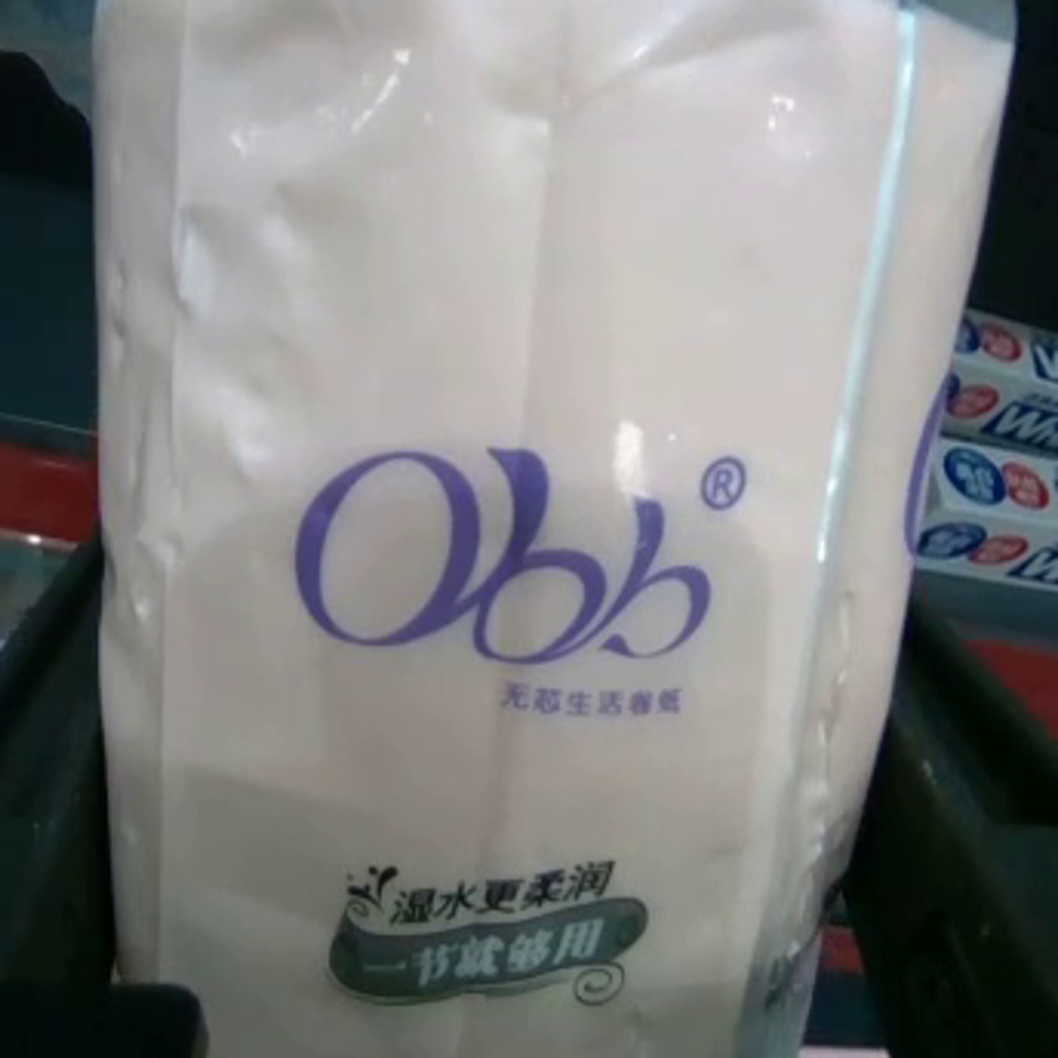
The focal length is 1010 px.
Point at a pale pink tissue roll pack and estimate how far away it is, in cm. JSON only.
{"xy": [542, 244], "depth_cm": 6.9}
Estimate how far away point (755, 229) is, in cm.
7.1
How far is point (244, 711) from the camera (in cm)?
8.0
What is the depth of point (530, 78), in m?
0.066
